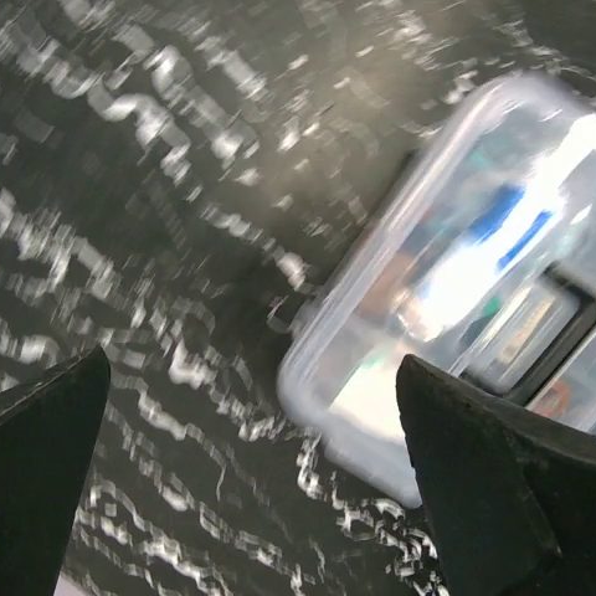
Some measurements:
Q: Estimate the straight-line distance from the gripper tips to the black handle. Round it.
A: about 21 centimeters
